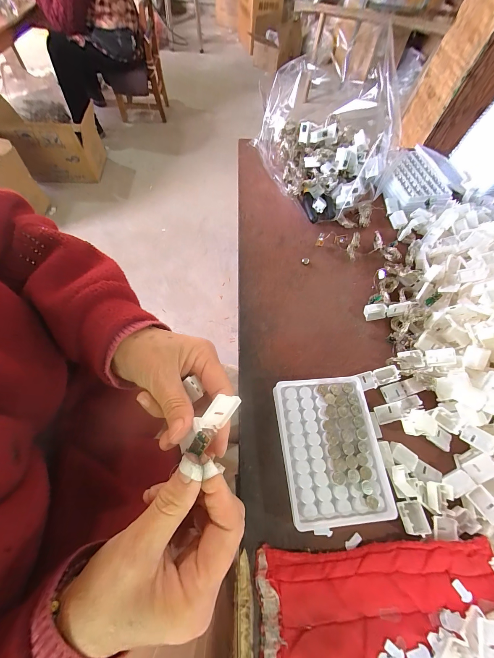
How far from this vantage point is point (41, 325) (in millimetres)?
233

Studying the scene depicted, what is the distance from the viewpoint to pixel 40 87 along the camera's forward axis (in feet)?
4.789

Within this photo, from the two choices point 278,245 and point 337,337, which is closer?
point 337,337

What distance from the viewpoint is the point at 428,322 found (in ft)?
1.022

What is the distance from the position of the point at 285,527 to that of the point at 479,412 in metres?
0.229

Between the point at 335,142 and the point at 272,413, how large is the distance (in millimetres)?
438

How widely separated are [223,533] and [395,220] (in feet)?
1.559

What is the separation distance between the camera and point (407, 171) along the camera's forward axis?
1.478 feet

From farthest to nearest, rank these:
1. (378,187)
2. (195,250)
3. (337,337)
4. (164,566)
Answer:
(195,250), (378,187), (337,337), (164,566)

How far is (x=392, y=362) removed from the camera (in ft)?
0.993

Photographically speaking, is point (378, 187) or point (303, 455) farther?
point (378, 187)

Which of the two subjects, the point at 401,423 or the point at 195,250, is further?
the point at 195,250

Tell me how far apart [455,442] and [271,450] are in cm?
20.0

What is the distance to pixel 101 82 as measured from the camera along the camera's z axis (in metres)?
1.675

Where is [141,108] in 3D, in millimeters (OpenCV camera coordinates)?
(-740, -1549, 1759)

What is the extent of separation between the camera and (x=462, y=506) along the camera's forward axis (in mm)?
242

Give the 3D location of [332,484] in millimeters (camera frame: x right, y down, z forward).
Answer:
(81, 147, 237)

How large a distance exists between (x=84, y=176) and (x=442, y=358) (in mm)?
1840

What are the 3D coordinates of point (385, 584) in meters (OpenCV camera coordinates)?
(0.120, 0.221, 0.217)

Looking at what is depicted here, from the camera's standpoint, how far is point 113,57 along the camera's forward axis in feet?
4.624

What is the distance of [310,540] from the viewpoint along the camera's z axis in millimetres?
231

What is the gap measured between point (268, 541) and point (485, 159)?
0.748 m

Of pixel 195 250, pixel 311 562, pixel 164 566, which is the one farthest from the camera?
pixel 195 250
